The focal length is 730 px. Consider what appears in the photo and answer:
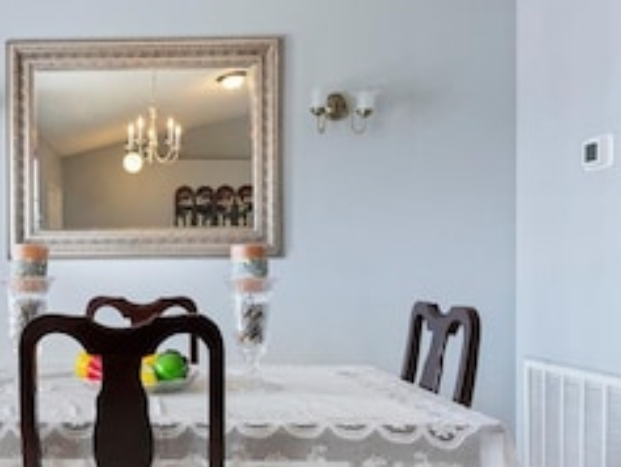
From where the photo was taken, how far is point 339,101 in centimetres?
356

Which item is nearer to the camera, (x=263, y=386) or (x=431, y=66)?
(x=263, y=386)

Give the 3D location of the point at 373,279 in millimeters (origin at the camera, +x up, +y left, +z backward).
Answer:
(-224, -257, -3597)

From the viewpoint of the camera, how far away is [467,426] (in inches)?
64.7

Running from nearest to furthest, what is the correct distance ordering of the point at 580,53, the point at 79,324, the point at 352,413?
the point at 79,324
the point at 352,413
the point at 580,53

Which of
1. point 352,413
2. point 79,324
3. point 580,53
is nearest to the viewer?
point 79,324

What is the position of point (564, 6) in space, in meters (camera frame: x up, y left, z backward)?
(0.93, -0.99, -3.45)

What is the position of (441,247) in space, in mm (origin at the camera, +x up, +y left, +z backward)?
(-79, -565, -3673)

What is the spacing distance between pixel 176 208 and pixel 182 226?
0.09 m

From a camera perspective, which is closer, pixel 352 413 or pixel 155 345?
pixel 155 345

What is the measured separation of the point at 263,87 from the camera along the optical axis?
3532 millimetres

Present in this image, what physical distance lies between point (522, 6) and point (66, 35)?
2106mm

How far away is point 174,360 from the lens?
6.17ft

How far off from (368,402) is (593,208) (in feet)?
5.63

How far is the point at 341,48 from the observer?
3.62 metres

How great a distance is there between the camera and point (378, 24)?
366 centimetres

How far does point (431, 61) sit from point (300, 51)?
24.1 inches

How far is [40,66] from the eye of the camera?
3325 mm

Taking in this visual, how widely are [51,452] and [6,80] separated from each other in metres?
2.36

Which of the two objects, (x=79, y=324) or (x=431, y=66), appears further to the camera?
(x=431, y=66)

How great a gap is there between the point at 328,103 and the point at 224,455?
7.69 feet

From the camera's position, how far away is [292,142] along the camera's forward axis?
3.56 m

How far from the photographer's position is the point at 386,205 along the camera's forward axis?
3.63 m
